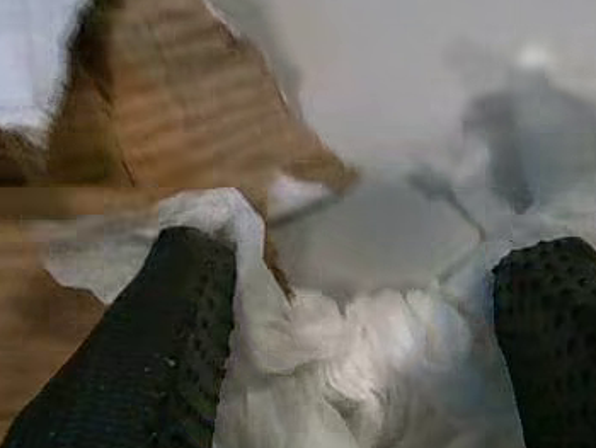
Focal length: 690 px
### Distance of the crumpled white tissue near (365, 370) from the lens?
4 in or so.

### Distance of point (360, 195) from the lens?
5 in or so.

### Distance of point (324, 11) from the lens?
5 in or so.

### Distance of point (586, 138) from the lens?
5 in or so.

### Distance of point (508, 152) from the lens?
5 in or so.

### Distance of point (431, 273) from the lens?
5 in or so.

